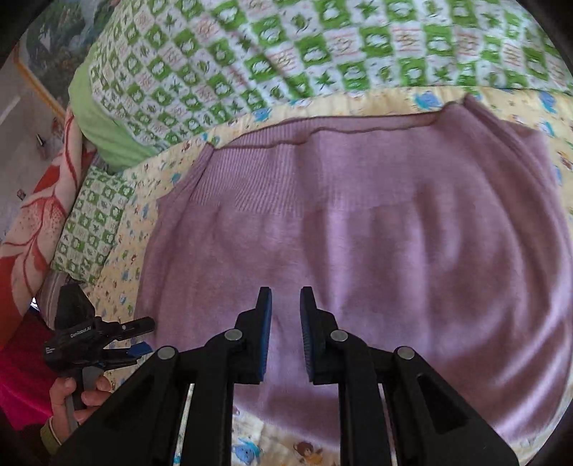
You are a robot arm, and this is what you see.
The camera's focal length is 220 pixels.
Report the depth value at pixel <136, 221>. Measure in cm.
40.5 centimetres
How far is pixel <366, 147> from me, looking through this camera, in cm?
17.1 centimetres
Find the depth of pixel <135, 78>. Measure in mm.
247 millimetres
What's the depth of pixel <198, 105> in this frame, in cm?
31.8 centimetres
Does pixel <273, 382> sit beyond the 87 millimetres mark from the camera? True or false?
true
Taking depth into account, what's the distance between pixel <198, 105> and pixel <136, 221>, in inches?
10.9 inches
